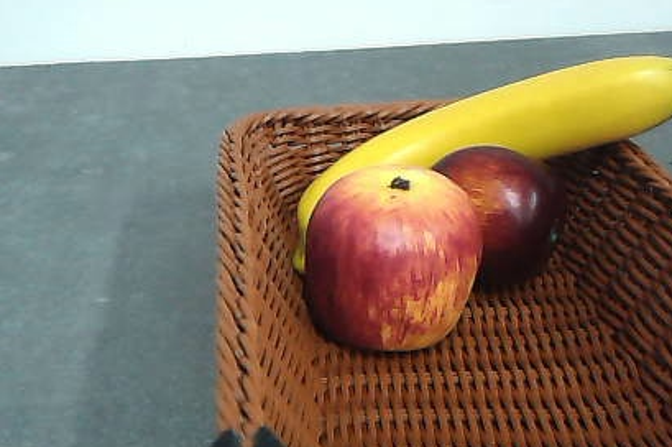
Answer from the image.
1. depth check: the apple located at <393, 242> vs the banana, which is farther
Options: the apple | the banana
the banana
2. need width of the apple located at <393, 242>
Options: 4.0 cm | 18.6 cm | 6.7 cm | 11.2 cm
6.7 cm
